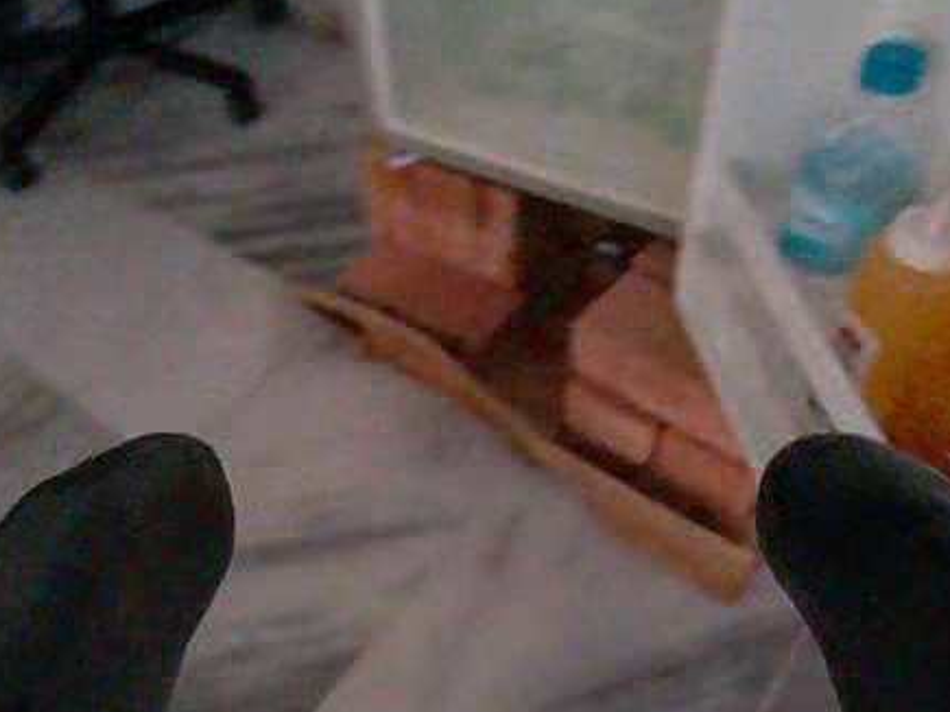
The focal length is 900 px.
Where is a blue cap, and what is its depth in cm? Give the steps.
Position in the image: (894, 62)
Edge pixels: (895, 40), (895, 95)
Size in pixels = 95 - 40 = 55 px
True size ≈ 2.7 cm
Distance = focal length · true size / size in pixels = 900 · 2.7 / 55 = 44.2 cm
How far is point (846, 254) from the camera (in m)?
0.480
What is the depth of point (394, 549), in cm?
86.8
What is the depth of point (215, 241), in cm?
117.4
